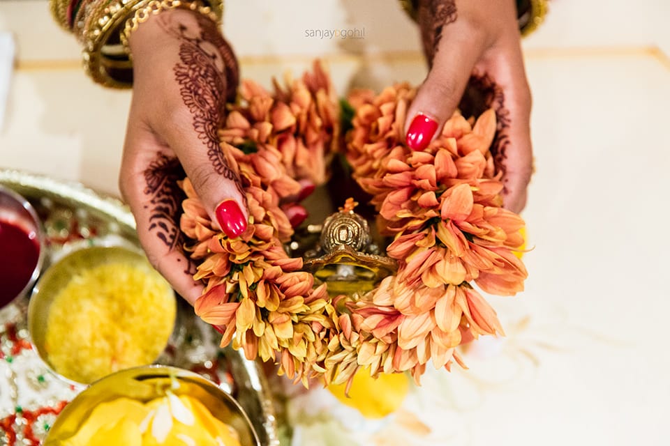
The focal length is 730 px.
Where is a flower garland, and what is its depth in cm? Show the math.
Location: (407, 207)
Opposite edges: (183, 207), (521, 263)
Size in pixels = sqrt((521 - 183)**2 + (263 - 207)**2) = 343 px
True size ~ 15.7 cm
Depth = focal length * true size / size in pixels = 730 * 15.7 / 343 = 33.4 cm
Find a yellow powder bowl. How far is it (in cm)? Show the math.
Location: (100, 313)
Opposite edges: (31, 338), (172, 289)
Size in pixels = sqrt((172 - 31)**2 + (338 - 289)**2) = 149 px
True size ~ 8.7 cm
Depth = focal length * true size / size in pixels = 730 * 8.7 / 149 = 42.6 cm
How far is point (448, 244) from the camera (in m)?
0.317
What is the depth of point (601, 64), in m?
0.525
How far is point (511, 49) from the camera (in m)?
0.404
